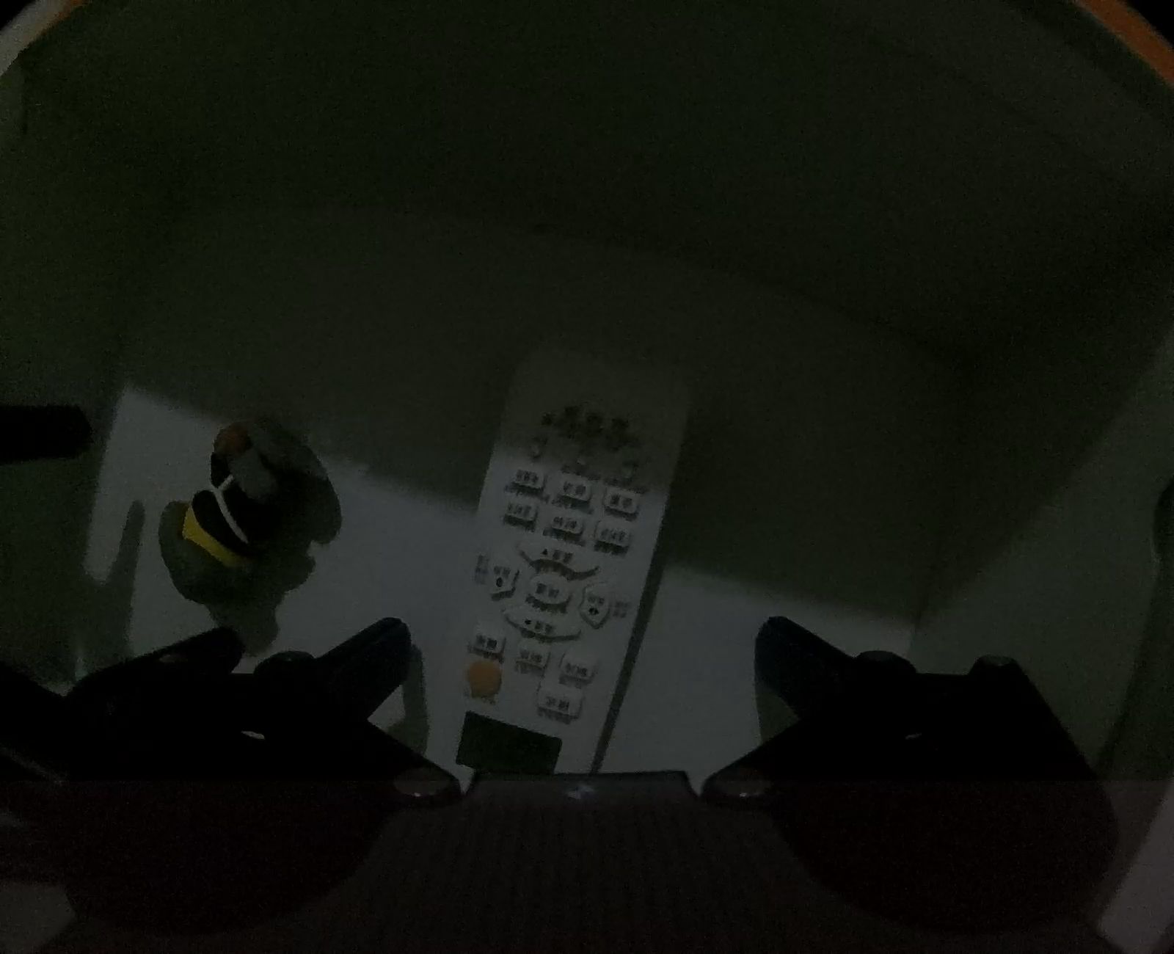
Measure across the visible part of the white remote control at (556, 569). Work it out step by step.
Real size ≈ 4.6 cm
Opposite edges: (476, 550), (643, 590)
Size in the image = √((643 - 476)² + (590 - 550)²) = 172 px
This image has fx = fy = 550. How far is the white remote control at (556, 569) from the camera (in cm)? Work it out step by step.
Depth = focal length × real size / size in the image = 550 × 4.6 / 172 = 14.7 cm
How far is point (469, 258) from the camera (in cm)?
16.9
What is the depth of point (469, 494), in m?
0.164
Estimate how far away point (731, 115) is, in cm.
9.8
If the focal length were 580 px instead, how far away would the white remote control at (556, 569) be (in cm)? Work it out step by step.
Depth = focal length × real size / size in the image = 580 × 4.6 / 172 = 15.5 cm
